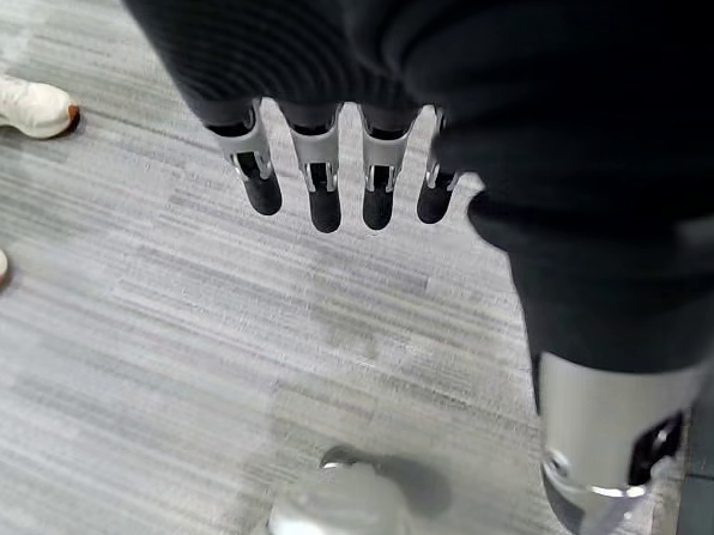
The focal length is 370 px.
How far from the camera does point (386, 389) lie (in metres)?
0.530

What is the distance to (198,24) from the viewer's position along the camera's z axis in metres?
0.070

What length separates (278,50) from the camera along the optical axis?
0.072 m

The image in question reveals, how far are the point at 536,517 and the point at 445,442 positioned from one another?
0.487 feet

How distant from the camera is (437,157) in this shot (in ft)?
0.245

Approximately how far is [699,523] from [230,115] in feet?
2.202

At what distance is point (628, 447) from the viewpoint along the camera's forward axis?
6.4 cm

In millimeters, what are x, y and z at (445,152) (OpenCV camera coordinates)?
(16, -21, 70)

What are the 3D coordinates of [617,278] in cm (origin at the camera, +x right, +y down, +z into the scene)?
(3.9, 0.2, 5.5)

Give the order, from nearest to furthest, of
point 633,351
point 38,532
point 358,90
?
point 633,351, point 358,90, point 38,532

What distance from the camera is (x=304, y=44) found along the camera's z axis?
0.070m

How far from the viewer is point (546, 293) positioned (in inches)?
2.49

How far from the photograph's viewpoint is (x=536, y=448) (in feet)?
1.643

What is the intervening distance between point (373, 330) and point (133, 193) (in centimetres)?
46.1

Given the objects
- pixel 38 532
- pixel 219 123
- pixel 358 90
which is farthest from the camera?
pixel 38 532

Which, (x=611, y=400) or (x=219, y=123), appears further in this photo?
(x=219, y=123)

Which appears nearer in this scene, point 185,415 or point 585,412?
point 585,412

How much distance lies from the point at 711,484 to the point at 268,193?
62.9cm

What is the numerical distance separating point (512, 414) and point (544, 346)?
0.521 meters

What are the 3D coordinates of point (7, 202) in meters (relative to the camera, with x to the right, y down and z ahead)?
(-0.586, -0.107, 0.649)

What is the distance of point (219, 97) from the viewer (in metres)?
0.088

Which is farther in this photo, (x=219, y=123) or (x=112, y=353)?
(x=112, y=353)

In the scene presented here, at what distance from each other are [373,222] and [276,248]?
0.428 meters
